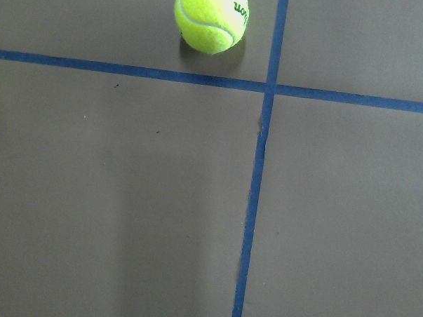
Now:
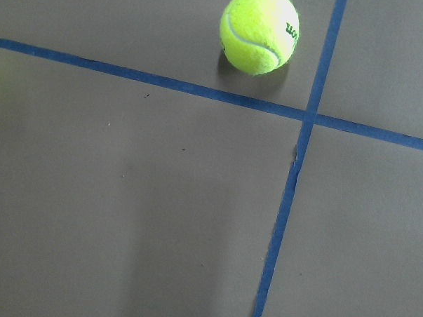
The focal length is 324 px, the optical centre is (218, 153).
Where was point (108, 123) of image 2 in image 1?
[83, 116]
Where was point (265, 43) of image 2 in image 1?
[216, 23]
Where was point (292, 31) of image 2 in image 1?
[240, 9]
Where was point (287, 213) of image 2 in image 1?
[259, 179]
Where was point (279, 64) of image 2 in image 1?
[234, 41]
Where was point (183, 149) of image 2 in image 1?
[157, 132]
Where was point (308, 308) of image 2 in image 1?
[288, 262]
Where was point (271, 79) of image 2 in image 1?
[230, 57]
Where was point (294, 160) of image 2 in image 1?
[260, 130]
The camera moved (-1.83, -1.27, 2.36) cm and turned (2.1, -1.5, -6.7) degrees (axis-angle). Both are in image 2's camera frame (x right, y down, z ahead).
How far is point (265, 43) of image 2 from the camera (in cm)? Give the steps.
Match in image 1: (216, 23)
Lens distortion: small
Without the rotation = (216, 23) rotated by (-2.1, 1.5, 6.7) degrees = (239, 38)
Parallax in x = 239 - 265 = -26 px
Pixels from centre = 239 - 218 = 21 px
Depth = (focal length · move right - pixels from centre · move ahead) / parallax = (324 · (-1.83) - 21 · 2.36) / (-26) = (-592.92 - 49.56) / (-26) = -642.48 / (-26) = 24.7 cm
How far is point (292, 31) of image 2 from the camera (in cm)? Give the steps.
Match in image 1: (240, 9)
Lens distortion: small
Without the rotation = (240, 9) rotated by (-2.1, 1.5, 6.7) degrees = (264, 27)
Parallax in x = 264 - 292 = -28 px
Pixels from centre = 264 - 218 = 46 px
Depth = (focal length · move right - pixels from centre · move ahead) / parallax = (324 · (-1.83) - 46 · 2.36) / (-28) = (-592.92 - 108.56) / (-28) = -701.48 / (-28) = 25.1 cm
